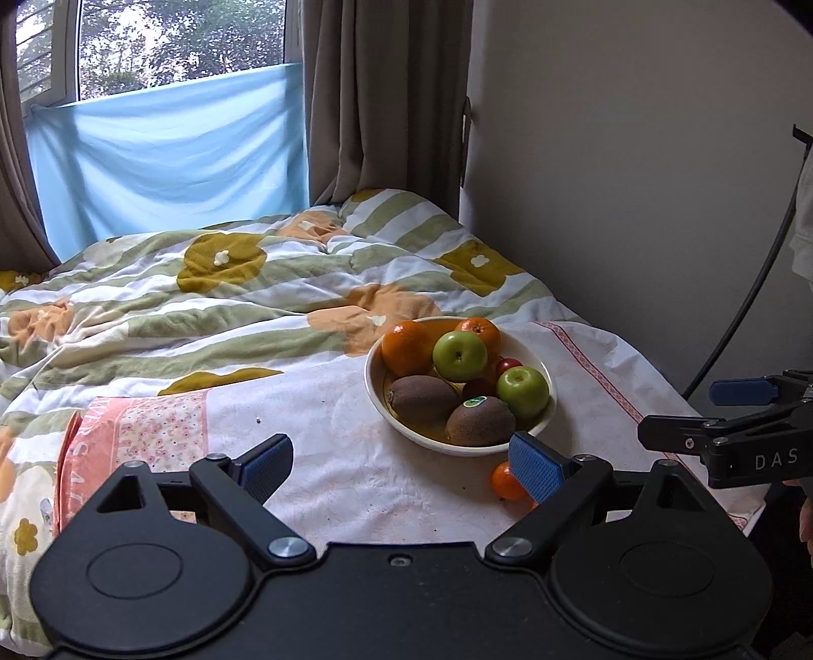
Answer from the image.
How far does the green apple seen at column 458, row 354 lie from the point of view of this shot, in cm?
36.2 cm
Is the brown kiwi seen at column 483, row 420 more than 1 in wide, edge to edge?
yes
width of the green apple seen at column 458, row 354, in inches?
2.1 in
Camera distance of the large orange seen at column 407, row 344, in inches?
15.2 in
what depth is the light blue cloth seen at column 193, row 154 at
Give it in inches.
45.5 in
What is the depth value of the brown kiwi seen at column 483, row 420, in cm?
32.4 cm
